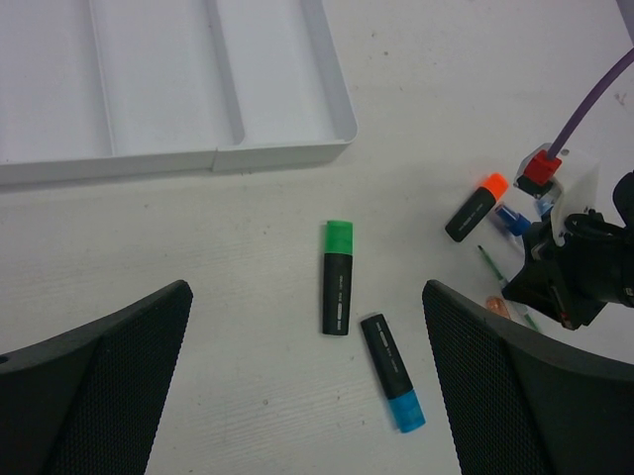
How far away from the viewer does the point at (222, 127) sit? Its depth is about 35.3 centimetres.
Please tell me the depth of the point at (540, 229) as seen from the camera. I'd estimate 32.9 centimetres.
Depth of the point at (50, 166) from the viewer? 27.3 centimetres, roughly.
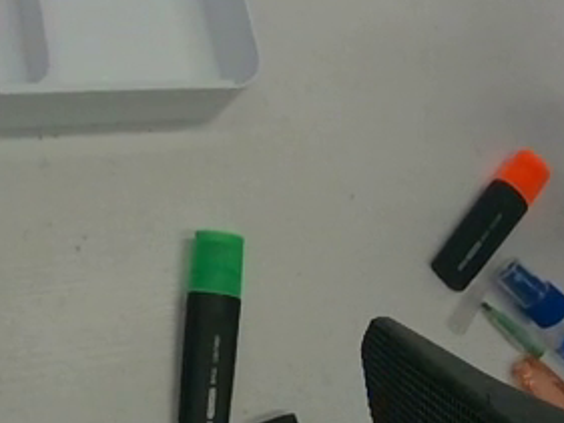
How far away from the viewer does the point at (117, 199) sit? Its depth is about 38.4 centimetres.
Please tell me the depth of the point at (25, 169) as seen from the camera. I'd estimate 36.6 centimetres.
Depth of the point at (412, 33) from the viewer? 51.1 centimetres, roughly.
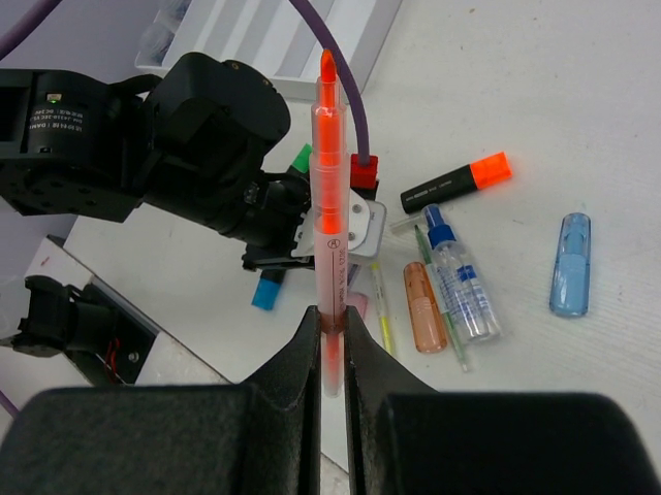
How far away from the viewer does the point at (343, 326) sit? Its depth is about 13.6 centimetres.
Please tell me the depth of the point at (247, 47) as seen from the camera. I'd estimate 58.4 centimetres.
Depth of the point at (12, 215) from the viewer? 69.0 centimetres, roughly.
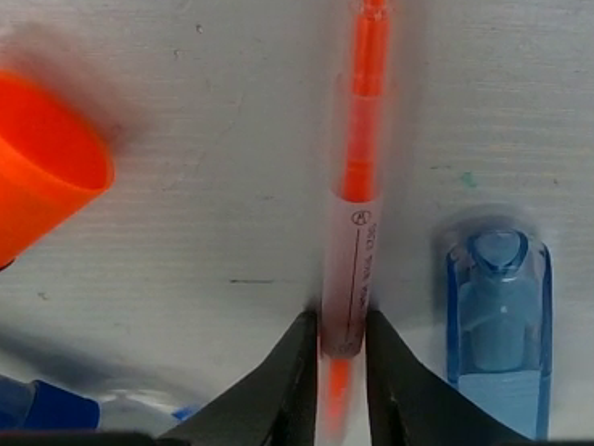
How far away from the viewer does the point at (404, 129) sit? Its depth is about 11.0 centimetres.
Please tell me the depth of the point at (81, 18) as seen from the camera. I'd estimate 9.9 centimetres.
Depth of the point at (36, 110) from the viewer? 10.3 centimetres, roughly.
